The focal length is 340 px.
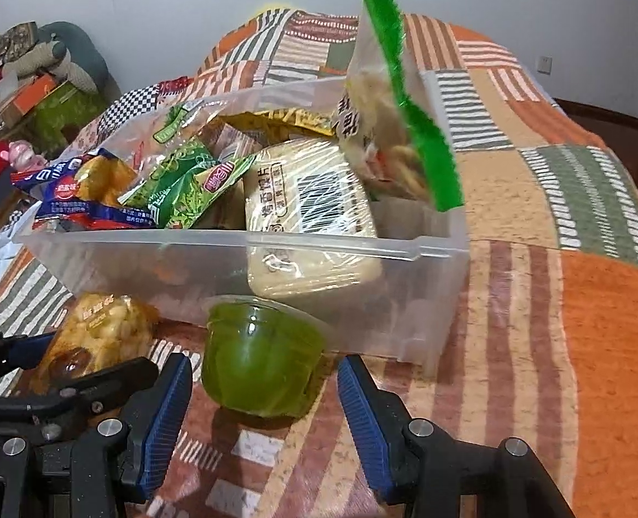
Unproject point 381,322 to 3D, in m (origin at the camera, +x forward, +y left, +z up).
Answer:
(0.120, -0.023, -0.022)

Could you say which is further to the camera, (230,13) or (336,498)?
(230,13)

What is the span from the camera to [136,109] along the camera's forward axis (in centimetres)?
85.6

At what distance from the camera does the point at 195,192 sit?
140mm

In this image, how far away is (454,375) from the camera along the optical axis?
0.13m

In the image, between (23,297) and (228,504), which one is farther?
(23,297)

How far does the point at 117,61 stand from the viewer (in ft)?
4.19

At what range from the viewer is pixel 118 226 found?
0.16 metres

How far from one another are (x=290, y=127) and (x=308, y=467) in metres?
0.15

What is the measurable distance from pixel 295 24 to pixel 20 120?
1330mm

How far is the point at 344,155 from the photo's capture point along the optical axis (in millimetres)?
142

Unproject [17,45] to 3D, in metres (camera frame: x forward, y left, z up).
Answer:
(0.948, 1.478, 1.188)

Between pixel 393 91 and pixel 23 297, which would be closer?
pixel 393 91

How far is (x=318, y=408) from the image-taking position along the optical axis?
13.0 centimetres

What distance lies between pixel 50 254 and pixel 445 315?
0.20 metres

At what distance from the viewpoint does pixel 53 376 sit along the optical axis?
0.398 ft

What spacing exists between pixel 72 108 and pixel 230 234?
5.531 feet
